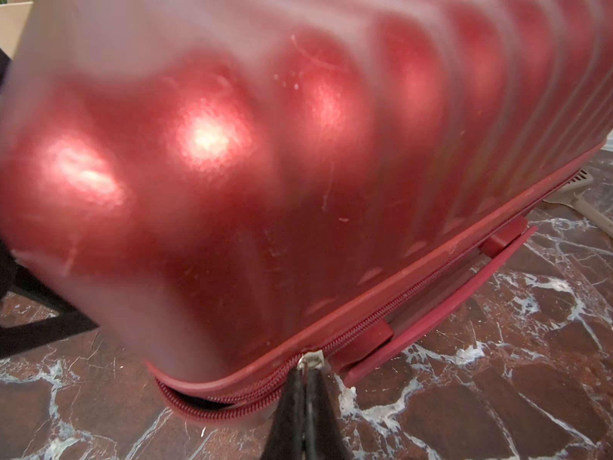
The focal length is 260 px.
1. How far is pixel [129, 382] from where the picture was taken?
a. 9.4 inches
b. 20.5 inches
a
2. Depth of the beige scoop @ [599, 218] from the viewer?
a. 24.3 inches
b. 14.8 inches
b
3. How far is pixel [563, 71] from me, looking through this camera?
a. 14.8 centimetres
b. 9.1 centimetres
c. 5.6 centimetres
b
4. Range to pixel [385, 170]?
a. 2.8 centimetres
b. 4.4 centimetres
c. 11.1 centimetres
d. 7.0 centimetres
d
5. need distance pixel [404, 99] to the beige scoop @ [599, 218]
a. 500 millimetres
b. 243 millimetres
a
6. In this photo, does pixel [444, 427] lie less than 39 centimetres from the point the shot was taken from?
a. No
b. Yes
b
